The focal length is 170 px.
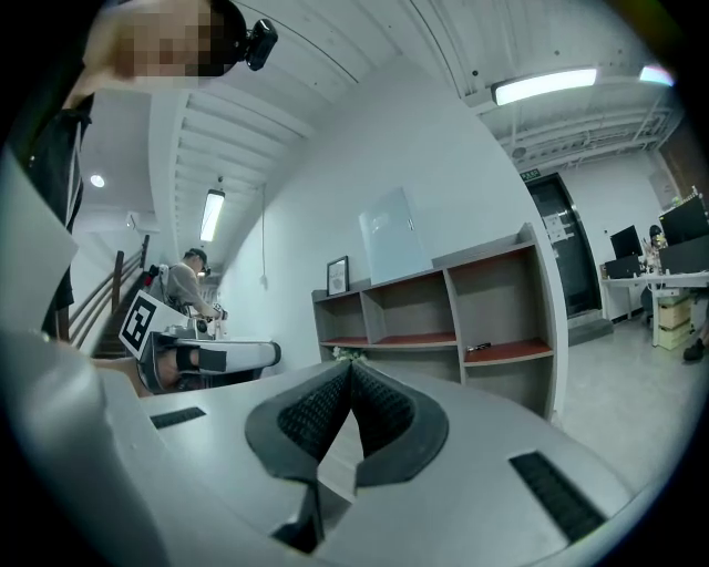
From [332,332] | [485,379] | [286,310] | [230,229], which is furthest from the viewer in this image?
[230,229]

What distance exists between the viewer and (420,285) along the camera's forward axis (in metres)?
0.617

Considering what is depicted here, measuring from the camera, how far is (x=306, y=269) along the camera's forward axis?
111.5 centimetres

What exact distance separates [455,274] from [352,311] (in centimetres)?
50.5

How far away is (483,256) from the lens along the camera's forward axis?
37.2 centimetres

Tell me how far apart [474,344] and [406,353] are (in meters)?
0.266

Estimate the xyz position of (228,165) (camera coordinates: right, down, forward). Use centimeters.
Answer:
(-136.4, -124.4, 133.9)

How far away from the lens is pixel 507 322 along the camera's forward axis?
0.410 m

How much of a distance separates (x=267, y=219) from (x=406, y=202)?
159.8 centimetres

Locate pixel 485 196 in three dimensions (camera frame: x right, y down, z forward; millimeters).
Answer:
(452, -291, 457)

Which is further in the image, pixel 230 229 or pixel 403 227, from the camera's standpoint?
pixel 230 229

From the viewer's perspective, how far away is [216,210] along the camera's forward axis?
1.536 meters

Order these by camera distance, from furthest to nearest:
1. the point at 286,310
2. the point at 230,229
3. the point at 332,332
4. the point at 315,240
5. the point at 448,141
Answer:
the point at 230,229 > the point at 286,310 > the point at 315,240 > the point at 332,332 > the point at 448,141

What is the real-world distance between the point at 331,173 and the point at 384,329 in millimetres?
993

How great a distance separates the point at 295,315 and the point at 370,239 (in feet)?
2.785

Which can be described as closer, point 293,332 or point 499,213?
point 499,213

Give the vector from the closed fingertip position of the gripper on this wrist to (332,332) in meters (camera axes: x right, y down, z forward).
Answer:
(-0.112, 0.227, 0.763)

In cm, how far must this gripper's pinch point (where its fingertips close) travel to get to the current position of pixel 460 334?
43.9

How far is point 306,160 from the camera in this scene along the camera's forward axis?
118.8cm

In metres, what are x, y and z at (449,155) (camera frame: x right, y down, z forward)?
(0.379, -0.505, 0.531)

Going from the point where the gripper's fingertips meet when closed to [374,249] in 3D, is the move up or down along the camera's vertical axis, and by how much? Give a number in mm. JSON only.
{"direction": "up", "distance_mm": 176}

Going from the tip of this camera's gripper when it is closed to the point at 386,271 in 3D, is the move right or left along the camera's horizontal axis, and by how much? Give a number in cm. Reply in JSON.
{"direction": "right", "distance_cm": 12.2}

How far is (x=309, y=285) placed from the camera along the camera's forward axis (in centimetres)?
108.6

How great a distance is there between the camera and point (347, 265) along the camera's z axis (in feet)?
2.815

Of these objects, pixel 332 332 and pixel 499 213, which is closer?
pixel 499 213

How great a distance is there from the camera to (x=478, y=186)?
0.472m

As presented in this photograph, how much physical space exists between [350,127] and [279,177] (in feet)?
3.171
